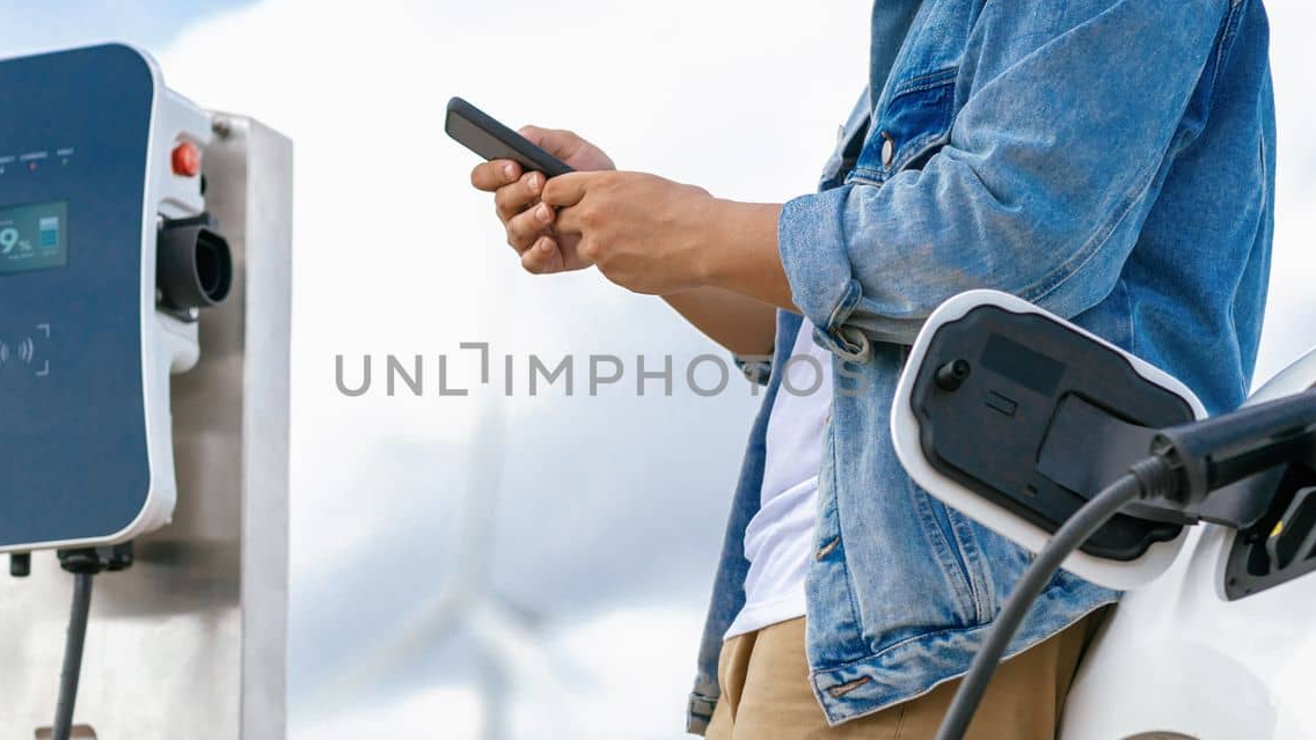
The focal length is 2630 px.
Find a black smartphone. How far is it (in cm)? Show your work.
Position in the image: (496, 140)
Opposite edges: (445, 112), (570, 171)
Apparent size = √((570 - 445)² + (171 - 112)²) = 138 px
Actual size ≈ 10.3 cm
Distance = focal length · actual size / apparent size = 2630 · 10.3 / 138 = 196.3 cm
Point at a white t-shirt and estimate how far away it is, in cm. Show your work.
Position in the image: (789, 489)
Opposite edges: (763, 625), (808, 329)
Apparent size = √((808 - 763)² + (625 - 329)²) = 299 px
Actual size ≈ 21.8 cm
Distance = focal length · actual size / apparent size = 2630 · 21.8 / 299 = 191.8 cm
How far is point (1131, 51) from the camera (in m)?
1.652
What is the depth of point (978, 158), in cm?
165.9
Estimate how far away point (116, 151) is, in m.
2.524
